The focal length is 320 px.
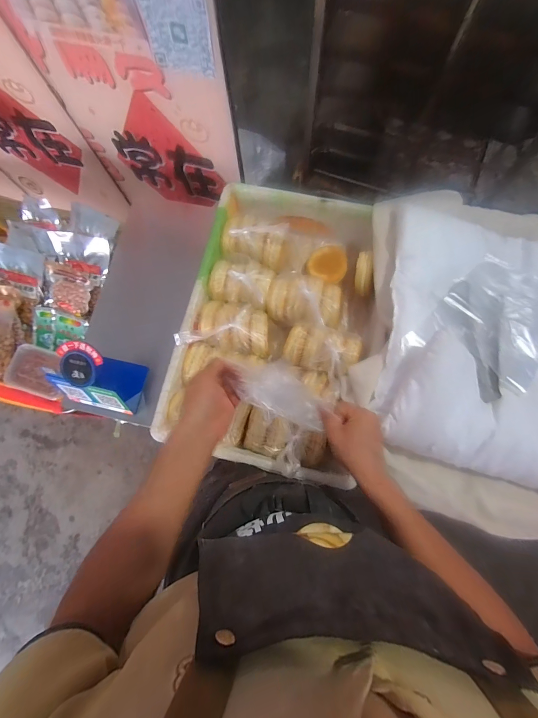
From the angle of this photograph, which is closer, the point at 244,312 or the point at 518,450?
the point at 518,450

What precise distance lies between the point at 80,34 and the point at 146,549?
96.6 cm

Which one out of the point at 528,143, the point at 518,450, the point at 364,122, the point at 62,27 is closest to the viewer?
the point at 518,450

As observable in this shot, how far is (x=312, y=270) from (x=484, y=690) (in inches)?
28.37

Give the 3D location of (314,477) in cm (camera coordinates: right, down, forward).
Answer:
(8.8, 22.8, 61.6)

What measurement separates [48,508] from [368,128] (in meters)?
2.105

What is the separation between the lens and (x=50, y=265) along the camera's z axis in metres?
0.890

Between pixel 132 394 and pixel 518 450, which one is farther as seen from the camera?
pixel 132 394

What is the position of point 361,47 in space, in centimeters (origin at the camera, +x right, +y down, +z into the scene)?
(23.8, -79.6, 81.7)

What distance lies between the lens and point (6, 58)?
2.545ft

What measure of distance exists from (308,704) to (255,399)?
13.25 inches

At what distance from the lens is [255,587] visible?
0.270m

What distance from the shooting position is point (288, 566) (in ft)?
0.972

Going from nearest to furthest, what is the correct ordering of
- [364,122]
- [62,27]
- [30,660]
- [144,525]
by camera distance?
[30,660]
[144,525]
[62,27]
[364,122]

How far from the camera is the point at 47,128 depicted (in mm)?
964

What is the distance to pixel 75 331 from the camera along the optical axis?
2.936ft

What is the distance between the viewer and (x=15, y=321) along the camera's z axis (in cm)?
87.2

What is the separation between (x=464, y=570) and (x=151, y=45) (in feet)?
3.388

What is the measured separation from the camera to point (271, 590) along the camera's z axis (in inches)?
10.69

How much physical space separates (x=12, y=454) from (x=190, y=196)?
61.34 inches

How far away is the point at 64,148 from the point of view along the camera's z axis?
1.048 metres

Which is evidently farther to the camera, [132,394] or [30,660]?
[132,394]

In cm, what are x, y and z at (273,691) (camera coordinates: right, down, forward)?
(0.2, 19.9, 19.2)
